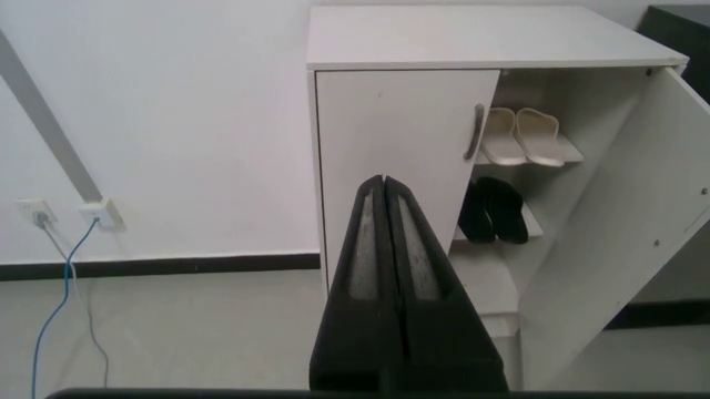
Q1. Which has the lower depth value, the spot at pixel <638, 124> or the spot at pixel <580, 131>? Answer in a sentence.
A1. Of the spot at pixel <638, 124> and the spot at pixel <580, 131>, the camera is closer to the spot at pixel <638, 124>.

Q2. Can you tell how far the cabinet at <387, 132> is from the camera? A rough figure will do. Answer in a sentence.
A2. The cabinet at <387, 132> is at a depth of 518 millimetres.

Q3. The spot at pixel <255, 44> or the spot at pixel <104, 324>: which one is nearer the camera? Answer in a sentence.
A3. Looking at the spot at pixel <255, 44> and the spot at pixel <104, 324>, what sits nearer the lens is the spot at pixel <255, 44>.

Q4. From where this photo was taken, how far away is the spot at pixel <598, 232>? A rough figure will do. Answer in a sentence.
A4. Measured from the camera, the spot at pixel <598, 232> is 645 millimetres away.

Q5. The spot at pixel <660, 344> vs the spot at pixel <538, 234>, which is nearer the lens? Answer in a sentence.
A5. Looking at the spot at pixel <660, 344> and the spot at pixel <538, 234>, the camera sits closer to the spot at pixel <538, 234>.

